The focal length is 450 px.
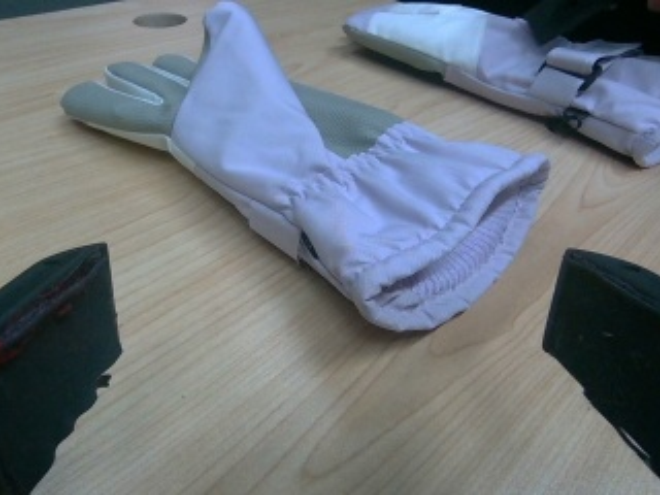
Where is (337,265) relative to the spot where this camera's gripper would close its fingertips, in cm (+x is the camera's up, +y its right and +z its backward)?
(0.2, 0.3, -3.0)

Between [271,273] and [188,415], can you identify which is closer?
[188,415]

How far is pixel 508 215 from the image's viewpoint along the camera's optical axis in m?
0.183

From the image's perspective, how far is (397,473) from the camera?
0.123 metres

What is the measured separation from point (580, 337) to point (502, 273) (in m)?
0.103

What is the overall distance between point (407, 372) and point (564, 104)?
21.6 centimetres

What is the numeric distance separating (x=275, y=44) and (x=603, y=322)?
0.361 m

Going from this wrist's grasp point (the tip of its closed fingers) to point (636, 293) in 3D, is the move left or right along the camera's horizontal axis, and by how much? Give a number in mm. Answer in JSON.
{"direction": "right", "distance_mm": 50}

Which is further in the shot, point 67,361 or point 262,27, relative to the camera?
point 262,27

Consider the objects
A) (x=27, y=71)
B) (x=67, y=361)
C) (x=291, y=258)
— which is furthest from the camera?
(x=27, y=71)

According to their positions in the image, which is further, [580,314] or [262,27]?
[262,27]

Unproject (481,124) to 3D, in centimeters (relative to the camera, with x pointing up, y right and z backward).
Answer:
(7.7, 9.4, -28.9)

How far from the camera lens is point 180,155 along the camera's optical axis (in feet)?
0.649

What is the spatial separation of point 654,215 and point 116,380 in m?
0.247

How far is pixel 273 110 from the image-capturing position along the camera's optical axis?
0.607ft

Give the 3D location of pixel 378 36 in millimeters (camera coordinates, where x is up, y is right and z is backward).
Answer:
(163, 36, -349)

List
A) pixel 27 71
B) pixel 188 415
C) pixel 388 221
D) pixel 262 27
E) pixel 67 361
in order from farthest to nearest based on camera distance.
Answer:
pixel 262 27, pixel 27 71, pixel 388 221, pixel 188 415, pixel 67 361

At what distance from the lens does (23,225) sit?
7.11 inches

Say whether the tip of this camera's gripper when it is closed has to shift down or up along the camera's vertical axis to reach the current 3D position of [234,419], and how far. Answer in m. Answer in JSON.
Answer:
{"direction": "down", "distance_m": 0.043}

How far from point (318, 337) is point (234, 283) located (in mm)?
40

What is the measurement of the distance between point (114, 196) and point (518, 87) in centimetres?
25.7

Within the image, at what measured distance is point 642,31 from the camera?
31.3 cm

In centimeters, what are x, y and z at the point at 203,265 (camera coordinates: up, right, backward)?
(-0.7, -5.1, -17.4)

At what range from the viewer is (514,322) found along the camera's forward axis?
169 mm

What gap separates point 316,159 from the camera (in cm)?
17.3

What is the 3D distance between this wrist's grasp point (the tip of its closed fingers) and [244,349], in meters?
0.050

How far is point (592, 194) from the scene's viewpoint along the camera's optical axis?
23.9 cm
